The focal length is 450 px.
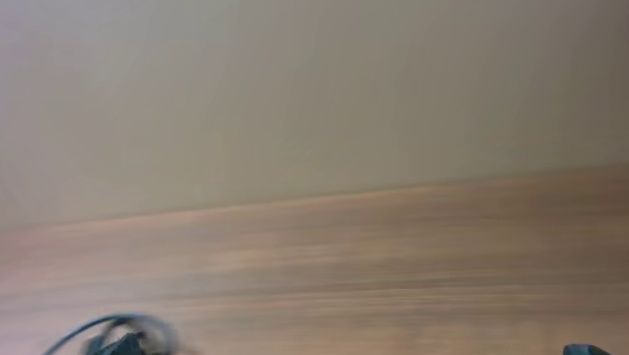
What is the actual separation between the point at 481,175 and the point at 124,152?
1.754 feet

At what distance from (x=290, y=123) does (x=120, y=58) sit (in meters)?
0.251

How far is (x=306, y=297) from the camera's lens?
43.7 cm

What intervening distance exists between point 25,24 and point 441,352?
68.7cm

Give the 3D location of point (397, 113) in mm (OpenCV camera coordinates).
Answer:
(113, -86, 600)

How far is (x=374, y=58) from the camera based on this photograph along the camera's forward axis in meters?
0.578

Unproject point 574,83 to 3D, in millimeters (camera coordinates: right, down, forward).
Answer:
(328, -119, 537)

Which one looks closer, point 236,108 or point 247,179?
point 236,108

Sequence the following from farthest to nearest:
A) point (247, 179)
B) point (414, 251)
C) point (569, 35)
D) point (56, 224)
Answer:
point (56, 224)
point (247, 179)
point (569, 35)
point (414, 251)

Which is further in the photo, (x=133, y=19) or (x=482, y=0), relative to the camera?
(x=133, y=19)

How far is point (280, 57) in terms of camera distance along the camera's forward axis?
1.976 feet

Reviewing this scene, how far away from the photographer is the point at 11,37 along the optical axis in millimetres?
673

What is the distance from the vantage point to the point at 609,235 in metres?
0.418

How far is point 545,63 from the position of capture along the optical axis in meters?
0.536

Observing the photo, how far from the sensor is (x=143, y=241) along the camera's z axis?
0.647 m

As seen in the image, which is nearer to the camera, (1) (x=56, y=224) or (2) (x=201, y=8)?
(2) (x=201, y=8)

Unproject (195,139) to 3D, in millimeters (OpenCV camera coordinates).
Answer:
(-173, -55, 678)

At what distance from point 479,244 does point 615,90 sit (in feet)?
0.926

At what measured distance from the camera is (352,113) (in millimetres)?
613

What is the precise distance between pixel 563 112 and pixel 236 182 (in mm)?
471

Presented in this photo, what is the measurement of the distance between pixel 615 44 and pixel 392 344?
1.484ft

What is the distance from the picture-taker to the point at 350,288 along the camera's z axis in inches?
17.12

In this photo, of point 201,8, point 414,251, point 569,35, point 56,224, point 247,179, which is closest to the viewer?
point 414,251
